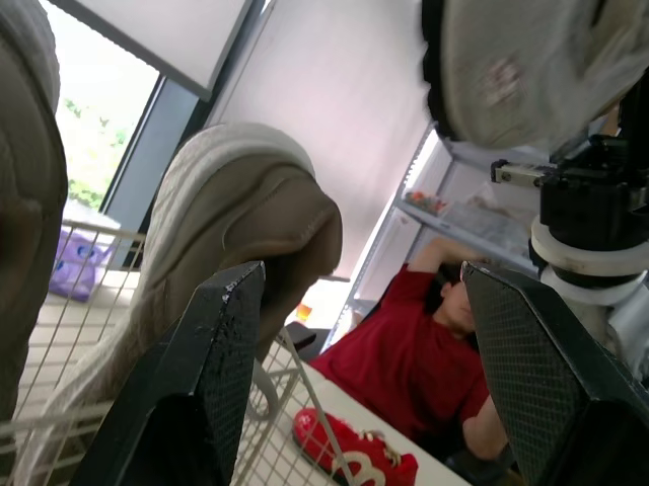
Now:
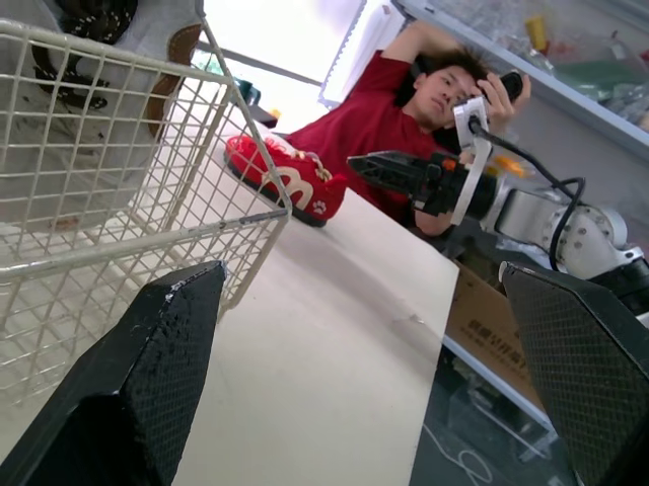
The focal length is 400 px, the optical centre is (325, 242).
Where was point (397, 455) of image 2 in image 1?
out of view
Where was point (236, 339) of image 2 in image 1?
out of view
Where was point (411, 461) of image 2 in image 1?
out of view
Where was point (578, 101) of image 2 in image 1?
hidden
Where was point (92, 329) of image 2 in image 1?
out of view
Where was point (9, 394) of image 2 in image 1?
out of view
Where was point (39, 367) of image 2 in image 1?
out of view
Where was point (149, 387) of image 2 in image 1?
on the gripper
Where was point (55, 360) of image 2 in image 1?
out of view
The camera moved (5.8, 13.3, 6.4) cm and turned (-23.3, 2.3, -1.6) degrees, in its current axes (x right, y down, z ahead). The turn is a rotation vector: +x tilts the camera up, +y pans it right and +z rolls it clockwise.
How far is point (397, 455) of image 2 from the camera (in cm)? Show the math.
Match in image 1: out of view, so can't triangulate
Estimated depth ≈ 26.6 cm
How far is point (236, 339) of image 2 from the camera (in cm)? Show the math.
Match in image 1: out of view, so can't triangulate
Estimated depth ≈ 27.0 cm
